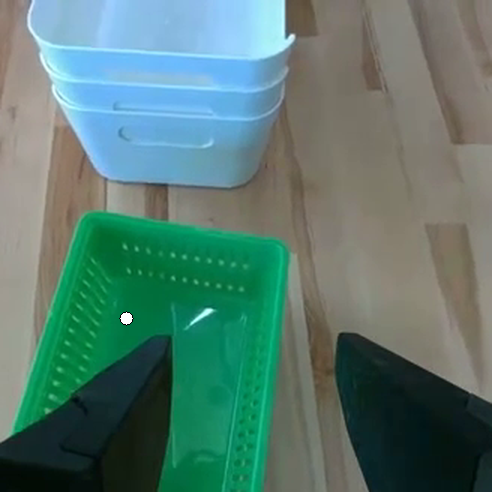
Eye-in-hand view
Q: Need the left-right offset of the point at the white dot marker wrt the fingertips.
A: 0.067 m to the left
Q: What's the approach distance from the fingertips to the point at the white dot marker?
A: 0.180 m
